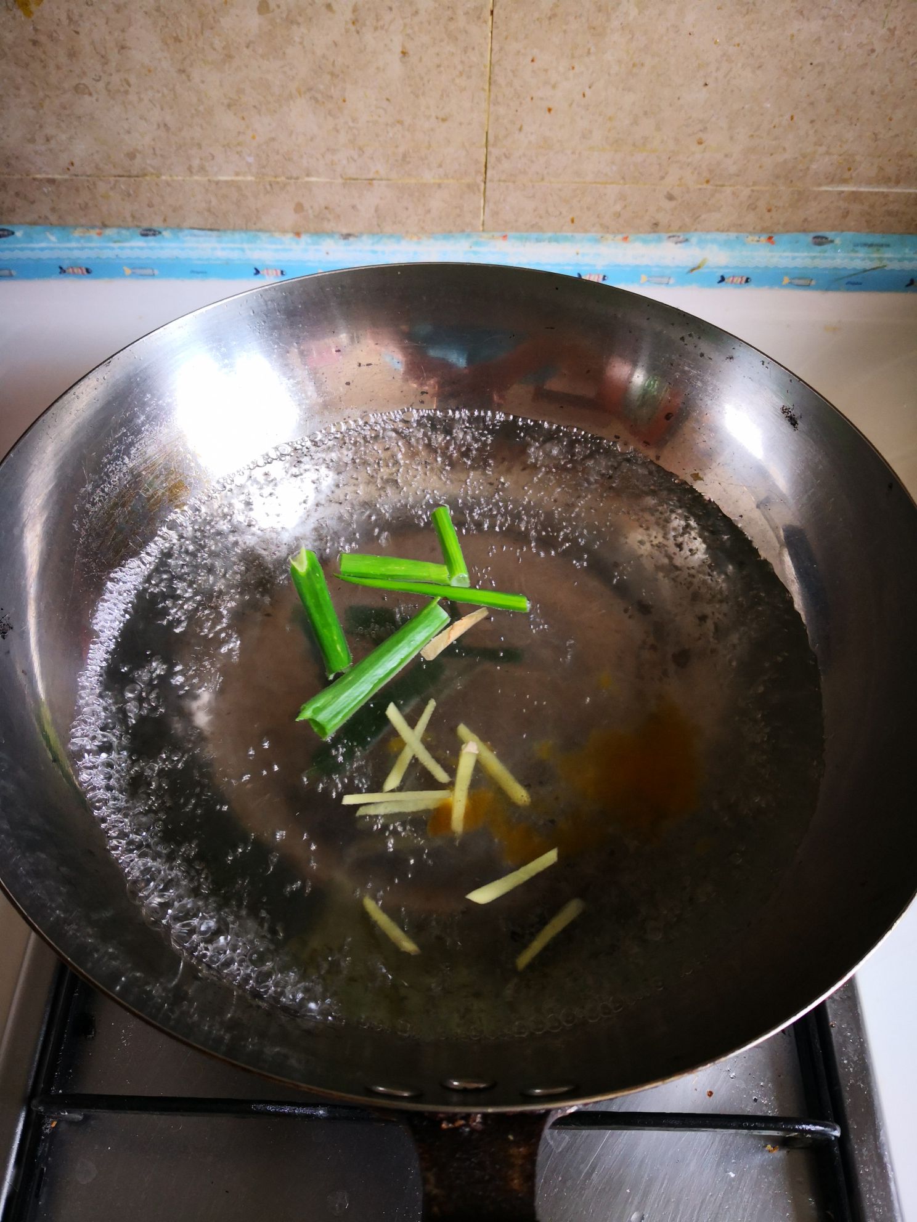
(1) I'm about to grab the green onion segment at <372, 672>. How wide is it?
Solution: Approximately 0.9 cm.
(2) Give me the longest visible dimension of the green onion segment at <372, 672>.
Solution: Approximately 4.8 cm.
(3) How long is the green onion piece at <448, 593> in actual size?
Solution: Approximately 5.5 cm.
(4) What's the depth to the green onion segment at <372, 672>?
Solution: Approximately 27.2 cm.
